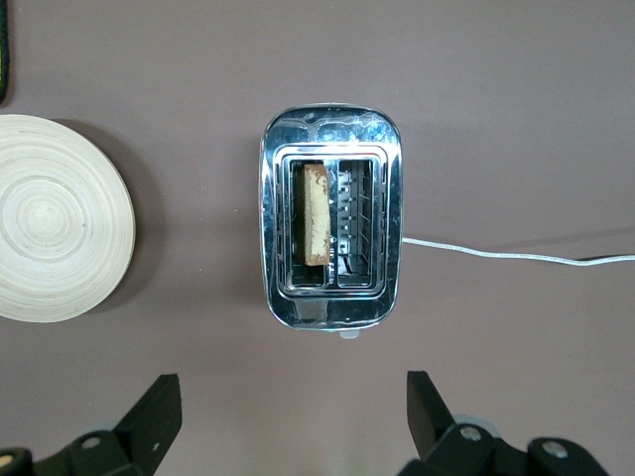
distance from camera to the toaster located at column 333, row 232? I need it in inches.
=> 16.5 in.
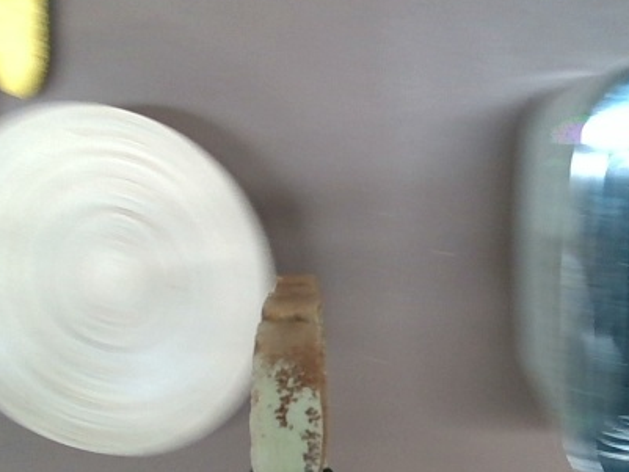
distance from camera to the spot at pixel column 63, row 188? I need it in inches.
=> 20.5 in.
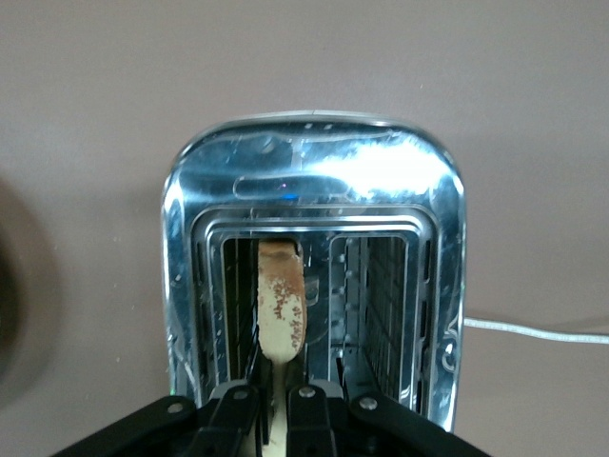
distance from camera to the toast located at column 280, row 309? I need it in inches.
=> 5.8 in.
